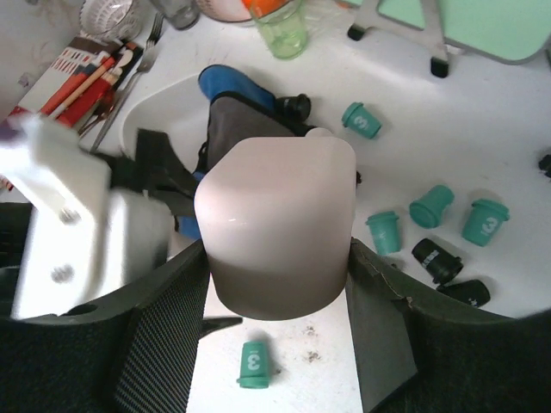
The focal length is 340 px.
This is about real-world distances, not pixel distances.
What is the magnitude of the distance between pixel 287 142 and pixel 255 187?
3.8cm

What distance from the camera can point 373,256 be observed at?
11.8cm

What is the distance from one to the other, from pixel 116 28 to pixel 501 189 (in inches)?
24.05

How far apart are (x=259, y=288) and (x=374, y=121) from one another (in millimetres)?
336

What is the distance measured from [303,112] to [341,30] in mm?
160

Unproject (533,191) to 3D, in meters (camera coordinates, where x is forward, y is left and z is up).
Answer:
(0.359, -0.274, 0.018)

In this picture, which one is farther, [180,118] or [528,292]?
[180,118]

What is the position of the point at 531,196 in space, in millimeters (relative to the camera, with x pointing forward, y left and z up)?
(357, -271, 13)

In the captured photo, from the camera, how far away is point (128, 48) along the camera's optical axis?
58.7 cm

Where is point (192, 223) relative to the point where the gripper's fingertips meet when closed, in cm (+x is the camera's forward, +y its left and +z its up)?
(26.4, 9.9, 0.0)

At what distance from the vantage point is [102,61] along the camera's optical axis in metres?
0.574

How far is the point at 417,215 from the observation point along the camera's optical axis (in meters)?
0.365

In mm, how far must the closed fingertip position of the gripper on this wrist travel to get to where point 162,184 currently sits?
90

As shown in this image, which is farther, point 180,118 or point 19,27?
point 19,27

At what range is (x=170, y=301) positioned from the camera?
0.096 metres

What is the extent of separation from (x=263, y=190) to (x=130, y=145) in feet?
1.317

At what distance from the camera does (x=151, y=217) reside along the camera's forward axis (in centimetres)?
13.4

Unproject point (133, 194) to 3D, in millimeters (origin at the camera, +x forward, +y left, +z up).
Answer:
(127, 54, 5)

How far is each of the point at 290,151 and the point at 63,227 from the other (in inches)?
3.47

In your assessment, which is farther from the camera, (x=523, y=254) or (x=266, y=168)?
(x=523, y=254)

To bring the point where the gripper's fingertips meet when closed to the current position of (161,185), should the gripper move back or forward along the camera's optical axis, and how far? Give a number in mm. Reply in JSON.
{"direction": "forward", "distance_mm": 54}

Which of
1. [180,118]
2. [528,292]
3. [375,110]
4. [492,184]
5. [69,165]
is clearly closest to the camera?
[69,165]

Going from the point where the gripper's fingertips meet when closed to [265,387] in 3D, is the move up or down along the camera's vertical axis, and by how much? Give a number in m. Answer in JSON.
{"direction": "down", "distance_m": 0.166}

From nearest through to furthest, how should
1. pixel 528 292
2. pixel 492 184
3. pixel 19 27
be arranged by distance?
pixel 528 292, pixel 492 184, pixel 19 27

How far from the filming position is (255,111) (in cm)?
39.5

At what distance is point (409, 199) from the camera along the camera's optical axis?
390mm

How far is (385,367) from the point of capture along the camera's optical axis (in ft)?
0.304
